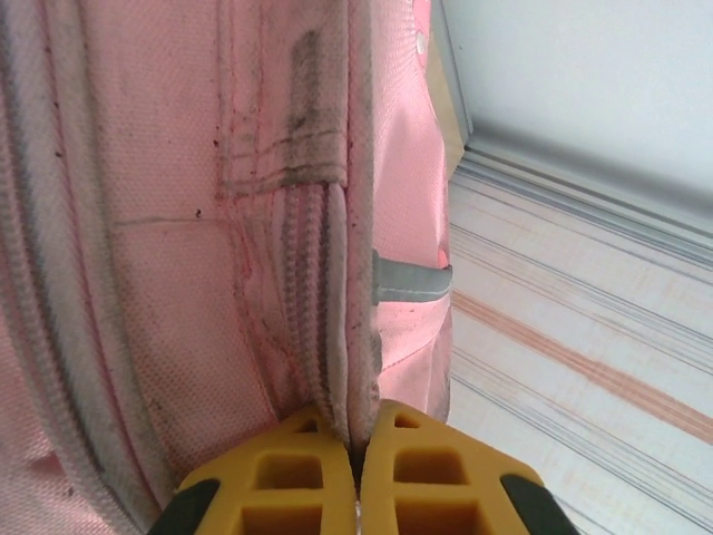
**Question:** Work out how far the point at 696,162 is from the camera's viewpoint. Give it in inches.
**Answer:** 22.7 inches

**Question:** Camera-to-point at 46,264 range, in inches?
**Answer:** 2.5 inches

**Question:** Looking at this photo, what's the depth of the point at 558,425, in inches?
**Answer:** 25.8 inches

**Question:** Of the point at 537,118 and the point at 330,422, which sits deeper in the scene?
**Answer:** the point at 537,118

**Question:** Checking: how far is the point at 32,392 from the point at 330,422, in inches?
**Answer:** 1.8 inches

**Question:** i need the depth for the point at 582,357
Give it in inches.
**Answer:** 26.2 inches

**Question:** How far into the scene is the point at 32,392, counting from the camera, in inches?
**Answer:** 2.6 inches

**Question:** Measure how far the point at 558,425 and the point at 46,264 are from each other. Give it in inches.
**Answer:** 28.9 inches

